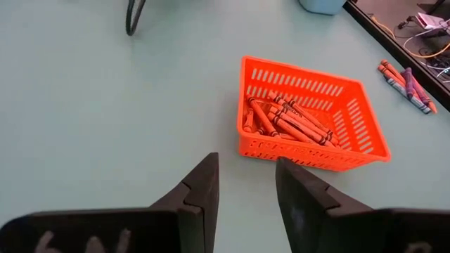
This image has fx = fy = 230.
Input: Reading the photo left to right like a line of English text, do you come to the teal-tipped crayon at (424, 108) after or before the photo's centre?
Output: after
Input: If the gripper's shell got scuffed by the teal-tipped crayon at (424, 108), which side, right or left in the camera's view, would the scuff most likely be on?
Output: right
